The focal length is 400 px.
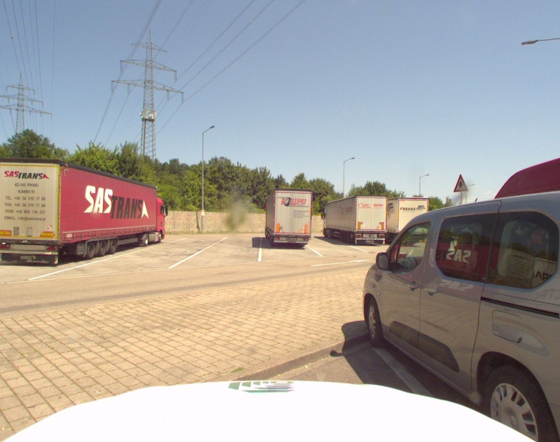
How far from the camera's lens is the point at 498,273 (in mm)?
2851

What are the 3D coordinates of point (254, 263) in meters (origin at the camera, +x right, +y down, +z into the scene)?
(-1.22, 1.87, 17.81)

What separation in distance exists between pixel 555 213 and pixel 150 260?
17.4 meters

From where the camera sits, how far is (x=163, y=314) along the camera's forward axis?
20.8ft

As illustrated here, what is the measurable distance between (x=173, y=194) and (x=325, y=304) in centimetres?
4350

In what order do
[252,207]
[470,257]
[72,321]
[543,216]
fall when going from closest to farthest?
1. [543,216]
2. [470,257]
3. [72,321]
4. [252,207]

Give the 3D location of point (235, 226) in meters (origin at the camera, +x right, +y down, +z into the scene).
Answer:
(-6.13, 0.81, 52.44)

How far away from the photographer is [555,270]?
2315 mm

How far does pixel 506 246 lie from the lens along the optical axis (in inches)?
120

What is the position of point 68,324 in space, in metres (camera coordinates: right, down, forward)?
(-3.08, 1.48, 5.59)

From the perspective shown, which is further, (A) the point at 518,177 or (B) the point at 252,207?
(B) the point at 252,207

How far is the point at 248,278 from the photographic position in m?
11.8

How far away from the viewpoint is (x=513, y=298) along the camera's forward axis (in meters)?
2.60

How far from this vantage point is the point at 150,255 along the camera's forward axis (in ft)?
66.5

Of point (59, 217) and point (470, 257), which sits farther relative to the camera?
point (59, 217)

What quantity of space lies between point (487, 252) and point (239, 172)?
184 ft

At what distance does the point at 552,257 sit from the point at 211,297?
256 inches

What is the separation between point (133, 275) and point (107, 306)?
656cm

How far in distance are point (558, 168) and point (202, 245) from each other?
24333 mm

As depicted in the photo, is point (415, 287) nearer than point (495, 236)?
No

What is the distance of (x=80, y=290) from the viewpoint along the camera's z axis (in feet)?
31.7

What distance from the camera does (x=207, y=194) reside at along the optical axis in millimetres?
52808

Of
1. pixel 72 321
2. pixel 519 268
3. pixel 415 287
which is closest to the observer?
pixel 519 268
